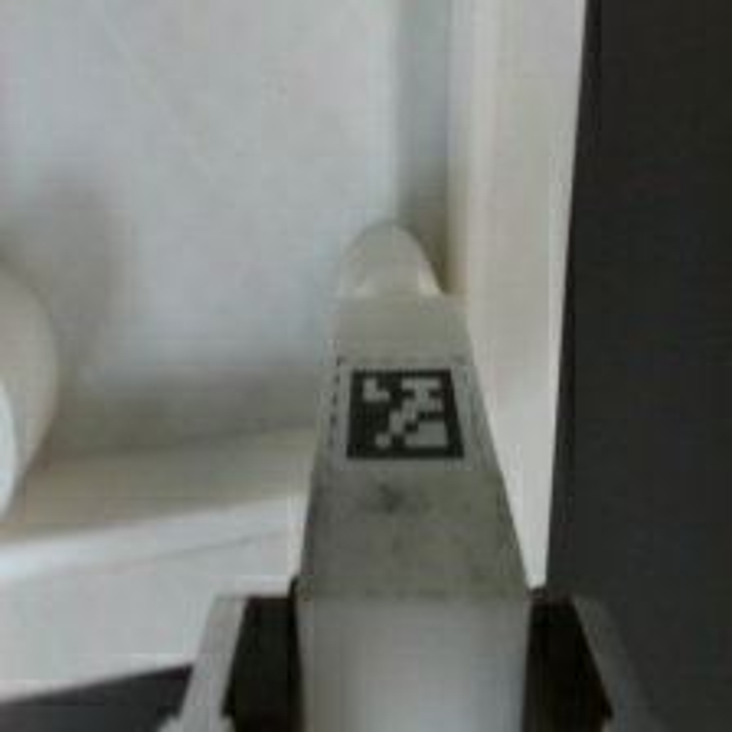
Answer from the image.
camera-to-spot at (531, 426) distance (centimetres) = 14.9
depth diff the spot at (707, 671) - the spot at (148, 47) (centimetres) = 7.0
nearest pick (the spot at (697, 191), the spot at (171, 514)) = spot at (171, 514)
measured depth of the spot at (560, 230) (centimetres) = 13.7
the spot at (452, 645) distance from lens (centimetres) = 6.6
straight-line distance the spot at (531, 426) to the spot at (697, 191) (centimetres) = 7.6
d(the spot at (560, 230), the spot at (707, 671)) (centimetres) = 14.7
